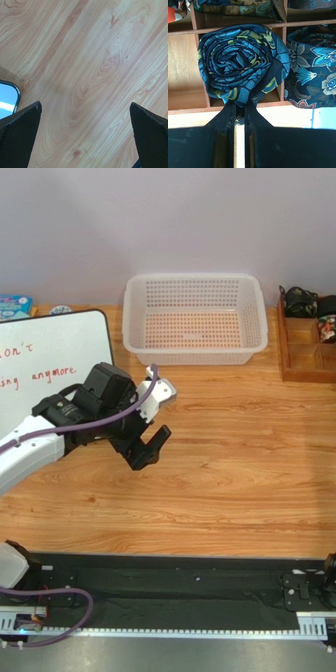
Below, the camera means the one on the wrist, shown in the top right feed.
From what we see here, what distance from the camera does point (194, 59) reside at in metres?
0.193

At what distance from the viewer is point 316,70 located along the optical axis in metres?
0.138

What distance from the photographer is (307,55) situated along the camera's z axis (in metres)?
0.135

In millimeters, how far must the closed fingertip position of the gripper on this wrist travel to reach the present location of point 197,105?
63

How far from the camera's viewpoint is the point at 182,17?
0.133 meters

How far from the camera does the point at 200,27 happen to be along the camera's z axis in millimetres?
152

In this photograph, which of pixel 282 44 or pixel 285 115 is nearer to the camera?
pixel 282 44

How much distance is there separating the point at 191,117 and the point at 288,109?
153 millimetres

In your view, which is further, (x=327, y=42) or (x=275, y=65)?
(x=327, y=42)

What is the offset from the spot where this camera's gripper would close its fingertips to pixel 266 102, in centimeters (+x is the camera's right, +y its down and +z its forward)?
(2.7, 0.5, 2.7)

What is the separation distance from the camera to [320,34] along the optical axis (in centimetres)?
17.7

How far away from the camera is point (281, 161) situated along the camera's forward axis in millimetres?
30

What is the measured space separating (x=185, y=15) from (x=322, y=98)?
0.155m

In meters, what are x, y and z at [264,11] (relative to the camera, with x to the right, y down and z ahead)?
(0.013, -0.081, 0.167)

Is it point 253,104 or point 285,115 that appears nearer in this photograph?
point 253,104

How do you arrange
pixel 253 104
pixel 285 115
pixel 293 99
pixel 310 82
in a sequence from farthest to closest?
pixel 285 115, pixel 293 99, pixel 310 82, pixel 253 104

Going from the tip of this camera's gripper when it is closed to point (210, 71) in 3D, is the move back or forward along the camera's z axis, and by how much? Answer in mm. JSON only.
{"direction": "back", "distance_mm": 25}

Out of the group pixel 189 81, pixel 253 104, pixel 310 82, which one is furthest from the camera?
pixel 189 81

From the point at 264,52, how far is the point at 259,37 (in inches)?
0.51

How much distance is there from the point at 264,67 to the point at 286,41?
0.046 metres

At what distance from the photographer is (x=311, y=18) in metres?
0.175

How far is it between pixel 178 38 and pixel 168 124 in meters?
0.138

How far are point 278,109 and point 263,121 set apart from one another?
15.6 cm

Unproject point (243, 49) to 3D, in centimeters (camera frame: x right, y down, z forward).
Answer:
(-0.7, -2.9, 12.4)

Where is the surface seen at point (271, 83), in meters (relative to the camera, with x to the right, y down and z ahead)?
(0.016, -0.001, 0.126)

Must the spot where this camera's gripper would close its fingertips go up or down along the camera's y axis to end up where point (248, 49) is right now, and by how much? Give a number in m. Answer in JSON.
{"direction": "up", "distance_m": 0.045}

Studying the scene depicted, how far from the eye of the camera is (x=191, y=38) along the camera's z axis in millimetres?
183
